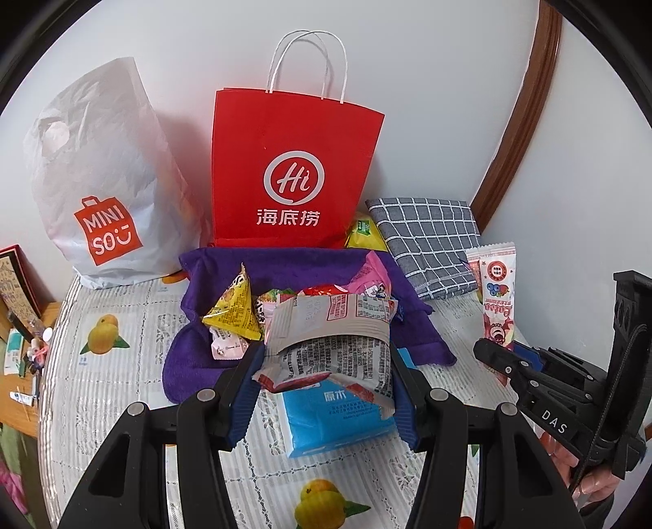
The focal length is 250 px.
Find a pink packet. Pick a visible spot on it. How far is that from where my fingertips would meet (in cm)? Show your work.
Where the fingertips would meet: pixel (320, 348), depth ≈ 13.1 cm
Pink packet: pixel (372, 281), depth ≈ 34.1 cm
Ahead = object depth - fingertip depth = 34.1 - 13.1 = 21.0 cm
Right of the fingertips ≈ 7.1 cm
Down from the fingertips ≈ -3.6 cm
Distance = sqrt(ahead^2 + right^2 + down^2) = sqrt(21.0^2 + 7.1^2 + (-3.6)^2) = 22.5 cm
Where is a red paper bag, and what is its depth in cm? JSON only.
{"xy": [293, 156], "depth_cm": 29.4}
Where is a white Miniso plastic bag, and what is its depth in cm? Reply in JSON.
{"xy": [134, 191], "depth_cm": 21.7}
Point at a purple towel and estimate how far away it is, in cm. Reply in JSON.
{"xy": [191, 368], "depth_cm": 22.2}
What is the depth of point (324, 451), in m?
0.220
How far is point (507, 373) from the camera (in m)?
0.134
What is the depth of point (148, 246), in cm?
27.7
